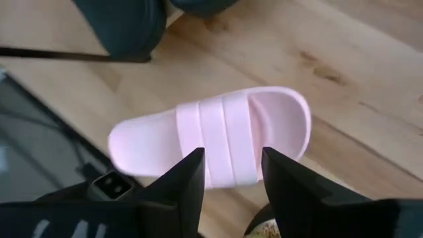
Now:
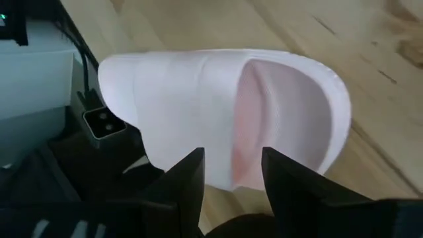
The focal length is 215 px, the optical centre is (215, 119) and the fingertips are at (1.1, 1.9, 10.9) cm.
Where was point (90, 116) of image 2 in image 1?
[99, 182]
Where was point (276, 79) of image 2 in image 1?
[266, 103]
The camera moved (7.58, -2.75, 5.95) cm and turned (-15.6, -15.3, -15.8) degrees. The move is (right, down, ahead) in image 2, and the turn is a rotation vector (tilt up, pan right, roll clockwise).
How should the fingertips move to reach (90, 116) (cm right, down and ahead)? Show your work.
Same point in image 1: (99, 182)
Lens distortion: small
Without the rotation = (99, 182) rotated by (15.6, 15.3, 15.8) degrees = (163, 97)
Shift in x = 163 - 90 = 73 px
Pixels from centre = 163 - 215 = -52 px
Depth = (focal length · move right - pixels from centre · move ahead) / shift = (215 · 7.58 - (-52) · 5.95) / 73 = (1629.7 - (-309.4)) / 73 = 1939.1 / 73 = 26.6 cm
Right of the camera ≈ -15.7 cm
Down from the camera ≈ -0.4 cm
Offset = (right, down, depth) - fingertips = (-15.7, -0.4, 26.6) - (1.1, 1.9, 10.9) = (-16.8, -2.3, 15.7) cm
Between the fingers? no
